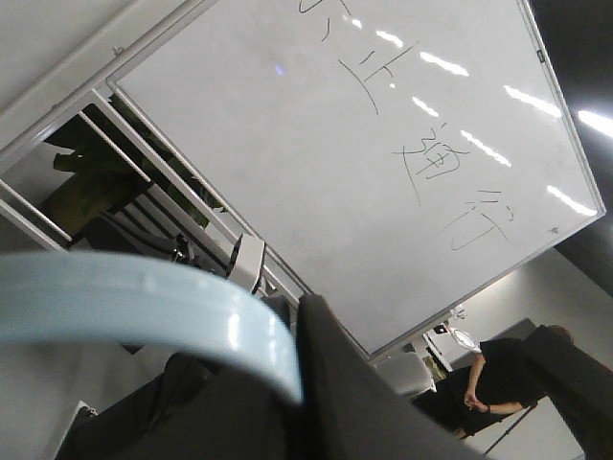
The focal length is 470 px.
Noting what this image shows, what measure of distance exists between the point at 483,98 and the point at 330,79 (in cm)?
39.6

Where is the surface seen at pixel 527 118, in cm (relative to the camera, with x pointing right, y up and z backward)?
(60.4, 23.6, -122.7)

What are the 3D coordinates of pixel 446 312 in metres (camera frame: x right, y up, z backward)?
(0.469, -0.319, -1.452)

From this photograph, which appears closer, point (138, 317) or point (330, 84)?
point (138, 317)

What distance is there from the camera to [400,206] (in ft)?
4.229

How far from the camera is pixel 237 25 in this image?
1.033 meters

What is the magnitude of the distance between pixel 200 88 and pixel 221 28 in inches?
5.54

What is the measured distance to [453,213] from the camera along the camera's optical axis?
132.1cm

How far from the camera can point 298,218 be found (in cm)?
126.2

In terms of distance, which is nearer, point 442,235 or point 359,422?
point 359,422

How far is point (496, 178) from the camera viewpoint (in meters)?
1.293

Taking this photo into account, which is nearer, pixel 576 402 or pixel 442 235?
pixel 576 402

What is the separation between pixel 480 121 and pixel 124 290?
1.274 meters

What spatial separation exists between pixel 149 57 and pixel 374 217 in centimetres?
69.2

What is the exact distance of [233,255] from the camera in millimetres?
415

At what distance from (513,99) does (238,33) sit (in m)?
0.707

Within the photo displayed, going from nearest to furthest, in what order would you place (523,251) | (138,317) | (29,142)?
(138,317)
(29,142)
(523,251)

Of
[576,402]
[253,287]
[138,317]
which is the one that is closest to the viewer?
[138,317]

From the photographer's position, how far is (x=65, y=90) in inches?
52.22

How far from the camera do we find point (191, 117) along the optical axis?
1.109m

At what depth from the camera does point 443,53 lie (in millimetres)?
1122

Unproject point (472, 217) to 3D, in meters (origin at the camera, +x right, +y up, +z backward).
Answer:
(0.504, -0.022, -1.335)

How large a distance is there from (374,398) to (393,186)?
1.215 metres
